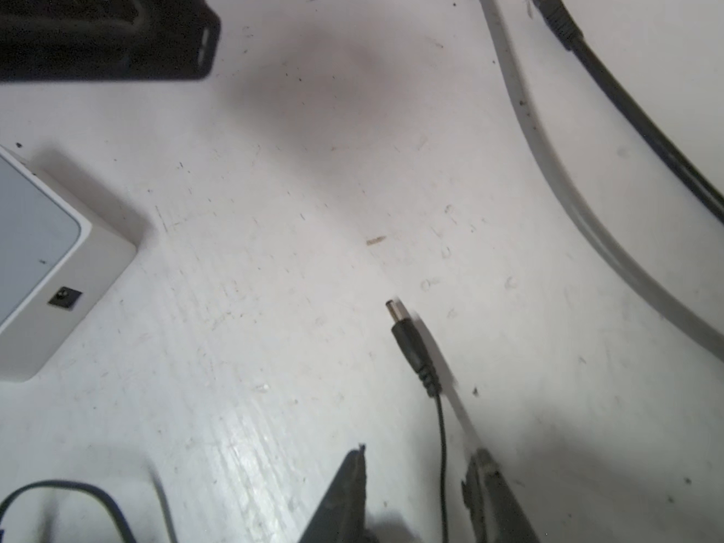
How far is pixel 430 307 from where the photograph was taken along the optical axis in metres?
0.14

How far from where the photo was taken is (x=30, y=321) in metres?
0.17

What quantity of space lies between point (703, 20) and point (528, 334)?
16.3 cm

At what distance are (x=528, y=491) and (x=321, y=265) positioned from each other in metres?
0.10

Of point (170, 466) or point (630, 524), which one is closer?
point (630, 524)

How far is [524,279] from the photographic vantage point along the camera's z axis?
13.0cm

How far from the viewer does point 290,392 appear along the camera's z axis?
0.14 m

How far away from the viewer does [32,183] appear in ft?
0.62

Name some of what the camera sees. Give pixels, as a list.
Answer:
- thin black cord (442, 475)

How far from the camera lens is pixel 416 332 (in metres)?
0.13

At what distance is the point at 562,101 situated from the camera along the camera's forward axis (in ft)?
0.49

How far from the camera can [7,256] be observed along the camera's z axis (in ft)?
0.57

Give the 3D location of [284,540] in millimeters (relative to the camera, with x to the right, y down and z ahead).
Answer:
(-23, 80, 127)

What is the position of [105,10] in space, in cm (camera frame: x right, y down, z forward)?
(-5.5, -5.4, 8.8)

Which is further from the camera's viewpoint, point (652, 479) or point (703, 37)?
point (703, 37)

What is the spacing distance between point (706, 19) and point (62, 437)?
32.0cm

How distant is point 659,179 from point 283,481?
0.17 meters

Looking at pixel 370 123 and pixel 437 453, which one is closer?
pixel 437 453
